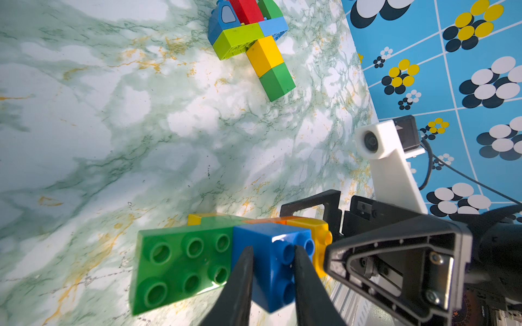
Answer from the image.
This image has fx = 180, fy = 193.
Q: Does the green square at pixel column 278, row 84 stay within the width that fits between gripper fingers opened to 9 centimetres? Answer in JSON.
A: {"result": true}
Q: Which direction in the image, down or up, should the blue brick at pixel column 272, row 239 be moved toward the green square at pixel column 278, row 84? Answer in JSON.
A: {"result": "up"}
